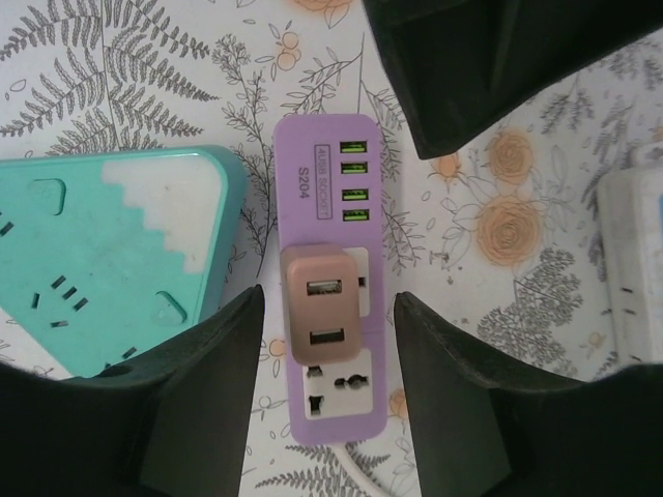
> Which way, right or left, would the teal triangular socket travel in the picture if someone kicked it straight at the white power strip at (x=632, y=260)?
right
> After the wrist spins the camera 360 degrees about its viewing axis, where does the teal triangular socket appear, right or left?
left
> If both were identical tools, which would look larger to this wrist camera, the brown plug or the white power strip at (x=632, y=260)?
the brown plug
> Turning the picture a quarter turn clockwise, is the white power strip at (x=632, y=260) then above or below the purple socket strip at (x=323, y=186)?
below
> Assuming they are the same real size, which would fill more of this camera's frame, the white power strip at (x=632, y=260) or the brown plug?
the brown plug
